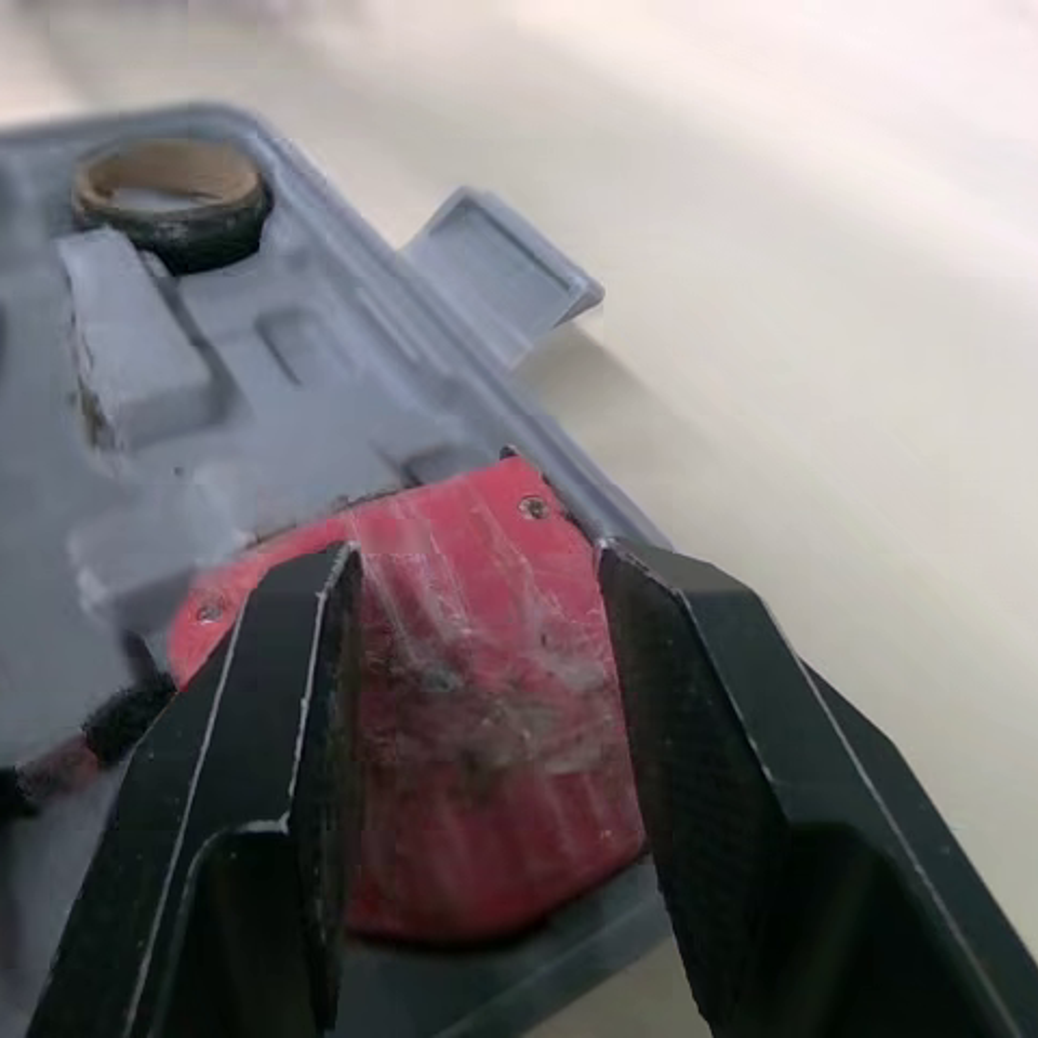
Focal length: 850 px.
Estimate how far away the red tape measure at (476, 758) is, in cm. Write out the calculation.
True span ≈ 5.2 cm
Opposite edges: (334, 521), (562, 901)
Span in pixels = √((562 − 334)² + (901 − 521)²) = 443 px
Distance = focal length × true span ÷ span in pixels = 850 × 5.2 ÷ 443 = 10.0 cm
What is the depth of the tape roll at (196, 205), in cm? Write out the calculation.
True span ≈ 3.8 cm
Opposite edges: (74, 205), (271, 205)
Span in pixels = 271 − 74 = 197 px
Distance = focal length × true span ÷ span in pixels = 850 × 3.8 ÷ 197 = 16.4 cm
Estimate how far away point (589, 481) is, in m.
0.12
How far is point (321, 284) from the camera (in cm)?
16.2
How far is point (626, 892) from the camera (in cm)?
8.9
